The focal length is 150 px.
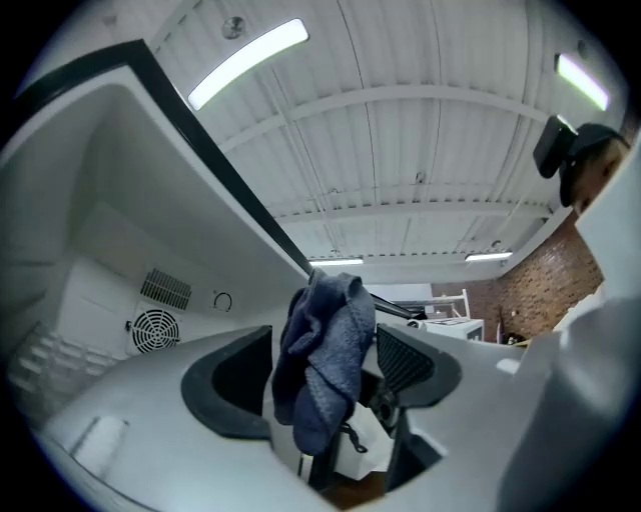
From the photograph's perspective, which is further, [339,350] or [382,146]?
[382,146]

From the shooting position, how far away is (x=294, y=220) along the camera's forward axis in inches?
101.73

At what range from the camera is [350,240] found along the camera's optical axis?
304.7 cm

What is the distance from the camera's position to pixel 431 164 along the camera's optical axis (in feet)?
4.849

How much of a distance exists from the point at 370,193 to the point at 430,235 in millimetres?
1563

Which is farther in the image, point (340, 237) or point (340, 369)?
point (340, 237)

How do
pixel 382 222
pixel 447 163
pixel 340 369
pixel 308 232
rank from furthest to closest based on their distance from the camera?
pixel 308 232
pixel 382 222
pixel 447 163
pixel 340 369

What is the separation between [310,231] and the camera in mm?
2849

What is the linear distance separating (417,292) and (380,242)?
66.39 inches

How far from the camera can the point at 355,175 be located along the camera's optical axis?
5.977 feet

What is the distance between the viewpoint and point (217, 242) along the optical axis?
154mm

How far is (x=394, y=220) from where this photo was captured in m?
2.391

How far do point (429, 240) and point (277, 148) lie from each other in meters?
3.062

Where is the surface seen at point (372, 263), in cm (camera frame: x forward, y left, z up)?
(347.1, -112.0, -29.7)

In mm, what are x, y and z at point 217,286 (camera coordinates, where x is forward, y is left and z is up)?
(278, 226, -76)

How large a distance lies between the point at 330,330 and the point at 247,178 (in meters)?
2.502

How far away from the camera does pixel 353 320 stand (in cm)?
8.1
